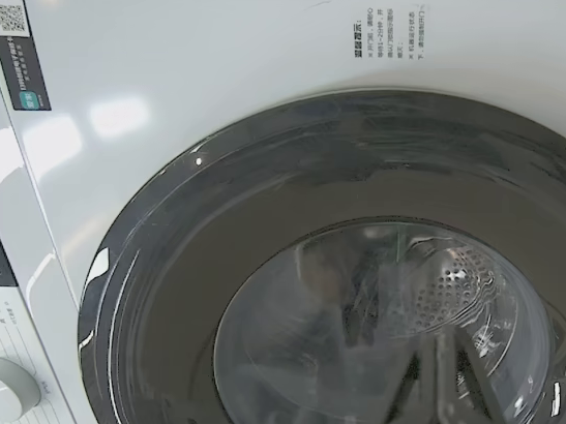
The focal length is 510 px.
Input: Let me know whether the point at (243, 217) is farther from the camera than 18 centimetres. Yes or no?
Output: Yes.
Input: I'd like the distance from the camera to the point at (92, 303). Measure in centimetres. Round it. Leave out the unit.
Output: 39
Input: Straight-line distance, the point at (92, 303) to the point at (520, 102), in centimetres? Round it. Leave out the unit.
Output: 32
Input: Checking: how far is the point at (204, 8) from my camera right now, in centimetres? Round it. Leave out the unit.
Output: 33
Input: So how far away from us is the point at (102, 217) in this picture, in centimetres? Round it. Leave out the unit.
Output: 41
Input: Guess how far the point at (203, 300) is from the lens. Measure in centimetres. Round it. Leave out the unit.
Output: 38
